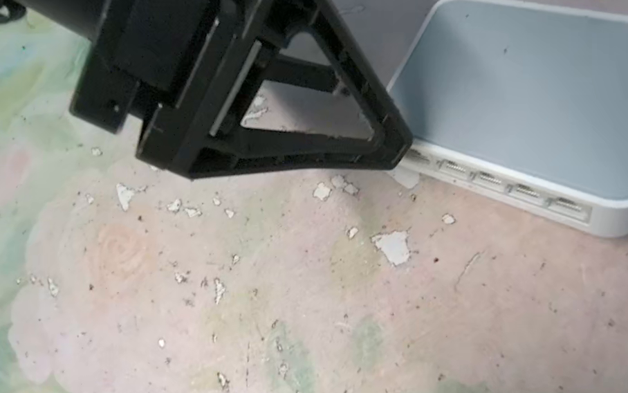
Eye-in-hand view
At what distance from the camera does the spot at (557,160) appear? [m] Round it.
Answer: The range from the camera to the spot at (557,160) is 0.16 m.
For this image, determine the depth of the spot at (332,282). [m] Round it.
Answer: The estimated depth of the spot at (332,282) from the camera is 0.20 m.
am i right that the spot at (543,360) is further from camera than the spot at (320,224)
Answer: no
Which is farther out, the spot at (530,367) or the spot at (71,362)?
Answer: For the spot at (530,367) versus the spot at (71,362), the deeper object is the spot at (71,362).
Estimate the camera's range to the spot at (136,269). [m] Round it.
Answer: Seen from the camera, the spot at (136,269) lies at a depth of 0.23 m.
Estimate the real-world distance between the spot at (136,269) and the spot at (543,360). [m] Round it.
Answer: The estimated distance from the spot at (543,360) to the spot at (136,269) is 0.18 m.
